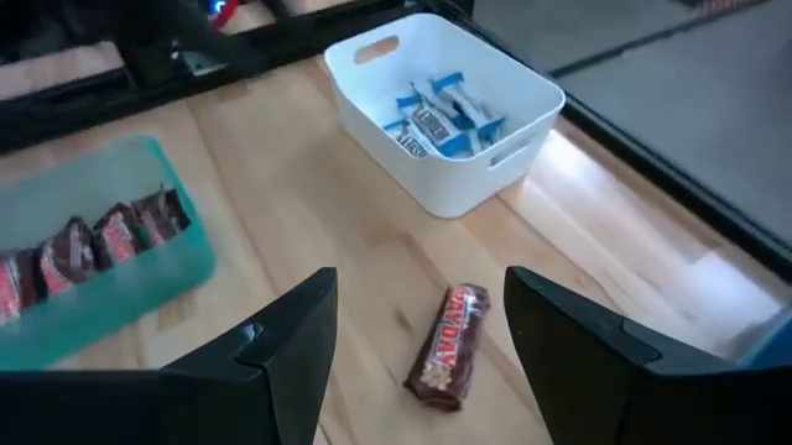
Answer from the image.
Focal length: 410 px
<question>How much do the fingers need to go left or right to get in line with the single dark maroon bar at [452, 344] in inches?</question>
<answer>right 1.1 in</answer>
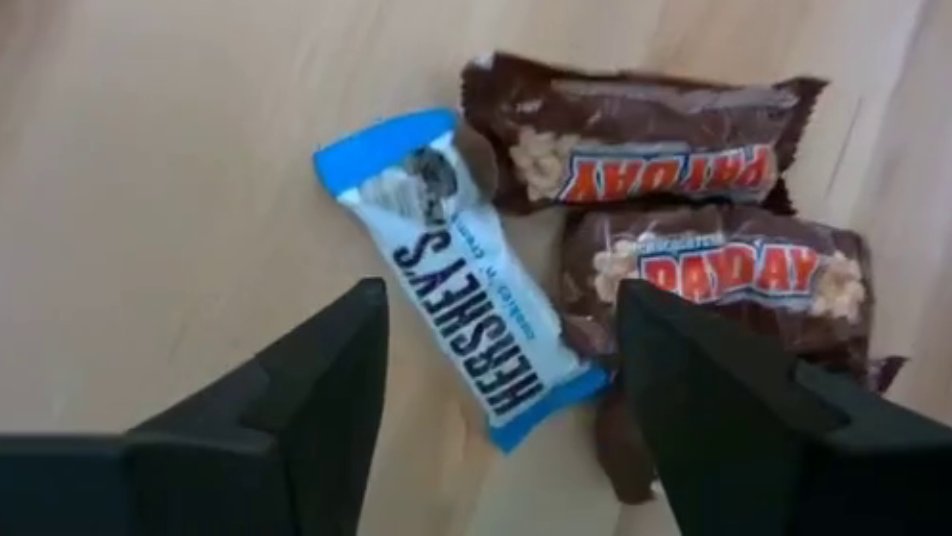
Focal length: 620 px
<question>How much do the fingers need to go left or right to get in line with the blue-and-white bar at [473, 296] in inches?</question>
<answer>left 0.2 in</answer>
